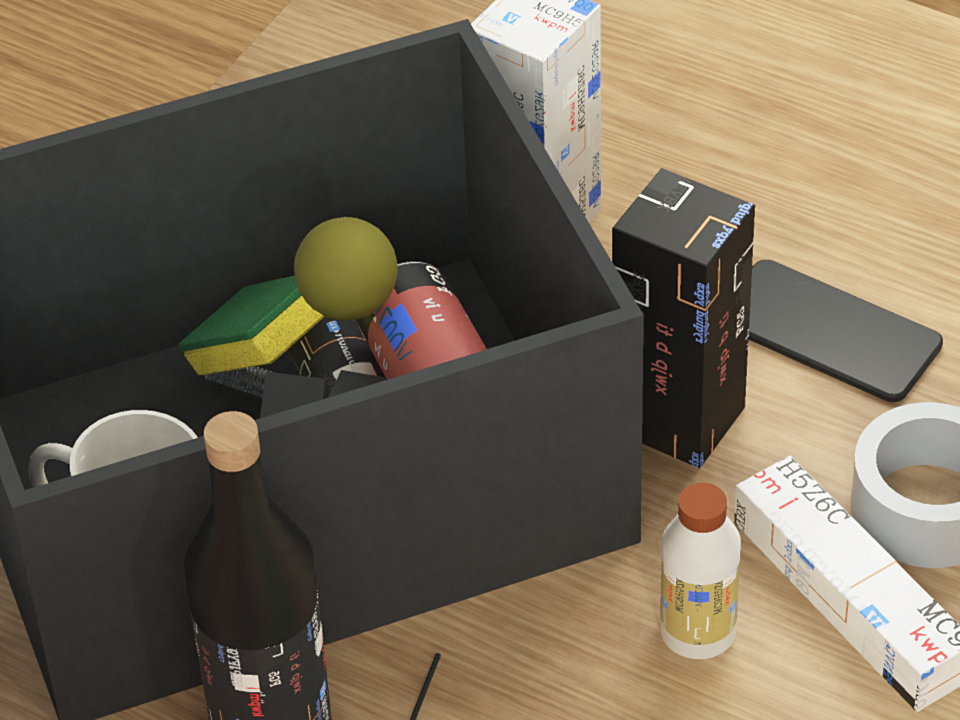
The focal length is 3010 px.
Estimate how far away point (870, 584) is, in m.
1.926
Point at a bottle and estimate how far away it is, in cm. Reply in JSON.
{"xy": [253, 592], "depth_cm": 173.7}
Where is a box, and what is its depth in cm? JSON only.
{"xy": [851, 581], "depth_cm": 192.8}
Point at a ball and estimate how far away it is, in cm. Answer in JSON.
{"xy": [345, 269], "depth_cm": 191.1}
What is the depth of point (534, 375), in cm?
184.7
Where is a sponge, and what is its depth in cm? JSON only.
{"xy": [250, 328], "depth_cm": 196.9}
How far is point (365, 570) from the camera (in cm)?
191.9
